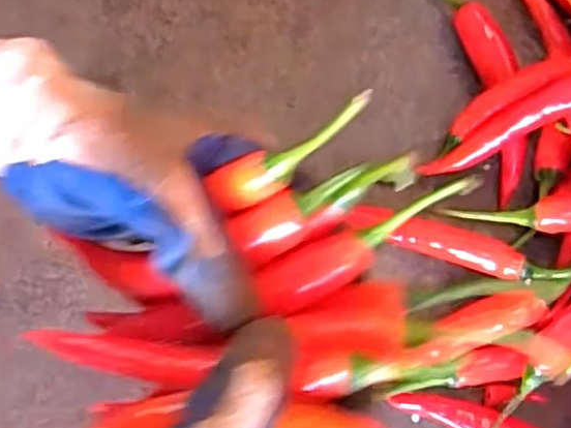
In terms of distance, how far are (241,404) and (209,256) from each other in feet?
0.172

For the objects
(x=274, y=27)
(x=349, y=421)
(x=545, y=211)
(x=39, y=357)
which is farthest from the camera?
(x=274, y=27)

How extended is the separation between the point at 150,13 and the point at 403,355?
0.275 meters

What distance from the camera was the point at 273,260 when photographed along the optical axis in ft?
0.876

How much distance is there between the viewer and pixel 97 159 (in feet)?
0.835

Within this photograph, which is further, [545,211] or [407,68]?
[407,68]

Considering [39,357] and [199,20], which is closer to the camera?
[39,357]

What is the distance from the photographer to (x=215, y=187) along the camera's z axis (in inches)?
10.43

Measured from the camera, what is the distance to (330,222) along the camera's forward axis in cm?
26.9

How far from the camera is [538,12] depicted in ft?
1.314

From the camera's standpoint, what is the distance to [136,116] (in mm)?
262

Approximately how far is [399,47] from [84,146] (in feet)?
0.722

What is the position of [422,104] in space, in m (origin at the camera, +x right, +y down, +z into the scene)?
(0.078, -0.062, 0.395)

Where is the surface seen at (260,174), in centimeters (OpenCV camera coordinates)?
(-0.9, -1.5, 25.5)

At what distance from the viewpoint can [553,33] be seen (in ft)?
1.300

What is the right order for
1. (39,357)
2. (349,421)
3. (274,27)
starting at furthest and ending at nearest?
(274,27) > (39,357) > (349,421)

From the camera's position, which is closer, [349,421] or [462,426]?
[349,421]

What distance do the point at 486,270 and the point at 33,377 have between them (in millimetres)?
239

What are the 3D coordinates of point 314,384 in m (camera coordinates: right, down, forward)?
(0.010, 0.058, 0.245)

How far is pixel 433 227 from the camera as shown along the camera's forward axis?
363 mm

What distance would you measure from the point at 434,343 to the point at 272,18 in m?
0.245

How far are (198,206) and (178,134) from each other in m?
0.030

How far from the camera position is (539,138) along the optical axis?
37.0 cm
